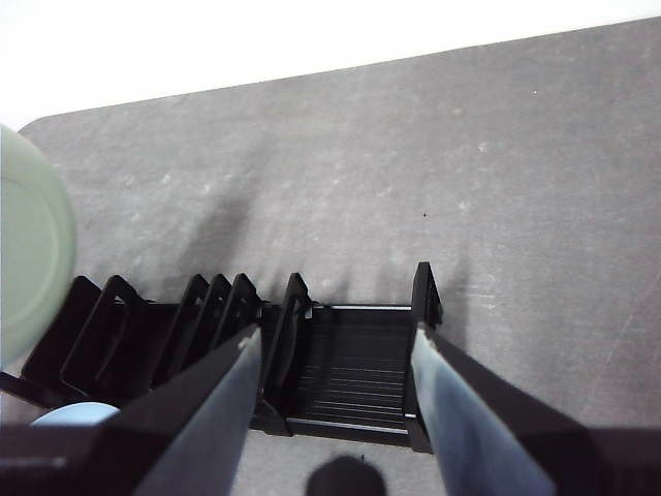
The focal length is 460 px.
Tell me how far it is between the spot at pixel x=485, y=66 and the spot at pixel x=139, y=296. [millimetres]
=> 504
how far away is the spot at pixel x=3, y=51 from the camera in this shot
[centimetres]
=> 79.2
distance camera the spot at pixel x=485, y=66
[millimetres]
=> 591
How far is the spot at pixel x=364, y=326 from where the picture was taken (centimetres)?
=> 41.7
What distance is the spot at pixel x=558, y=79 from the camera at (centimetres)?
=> 53.8
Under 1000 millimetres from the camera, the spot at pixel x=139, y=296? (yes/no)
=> yes
